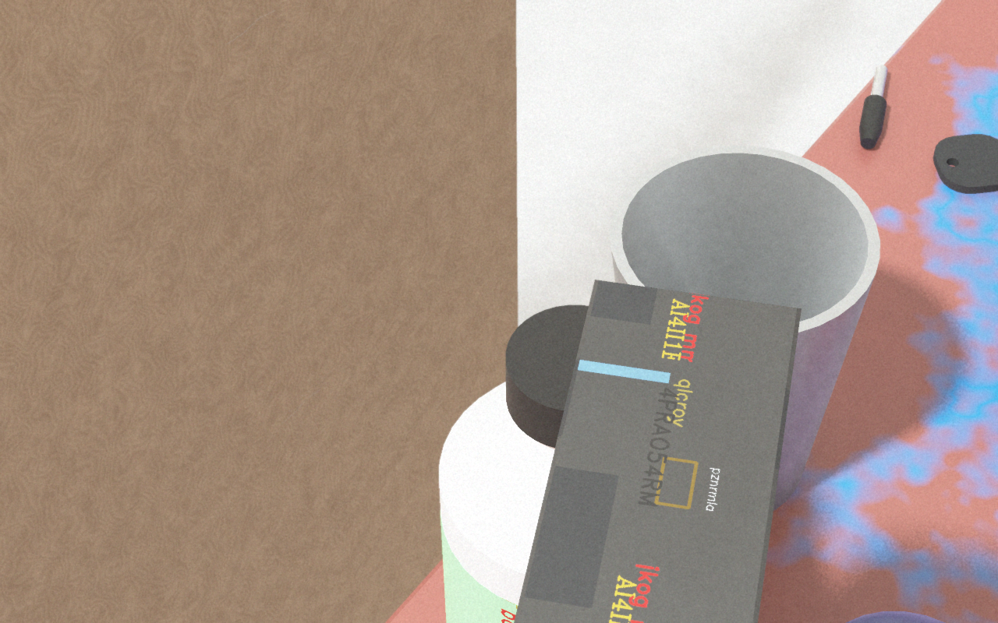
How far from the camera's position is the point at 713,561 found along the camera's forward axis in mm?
317

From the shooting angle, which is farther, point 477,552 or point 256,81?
point 256,81

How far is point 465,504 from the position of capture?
1.447ft

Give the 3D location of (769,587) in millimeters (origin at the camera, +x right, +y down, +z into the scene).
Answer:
(73, 74, 538)

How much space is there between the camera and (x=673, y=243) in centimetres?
53.7

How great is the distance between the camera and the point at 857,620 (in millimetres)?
479

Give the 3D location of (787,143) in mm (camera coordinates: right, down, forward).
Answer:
(246, -144, 1709)

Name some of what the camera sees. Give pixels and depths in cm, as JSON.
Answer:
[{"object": "plug", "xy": [873, 110], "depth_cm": 65.4}]

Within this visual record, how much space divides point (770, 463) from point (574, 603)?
4.3cm

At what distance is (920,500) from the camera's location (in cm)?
55.7

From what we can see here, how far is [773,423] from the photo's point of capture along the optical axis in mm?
336

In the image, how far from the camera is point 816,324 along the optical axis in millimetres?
482

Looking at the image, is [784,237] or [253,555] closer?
[784,237]

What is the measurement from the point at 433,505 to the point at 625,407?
0.955 m

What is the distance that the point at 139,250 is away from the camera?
2.905 feet

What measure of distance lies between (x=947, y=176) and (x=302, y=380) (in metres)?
0.498

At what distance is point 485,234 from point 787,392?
836 mm

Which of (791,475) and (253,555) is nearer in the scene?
(791,475)
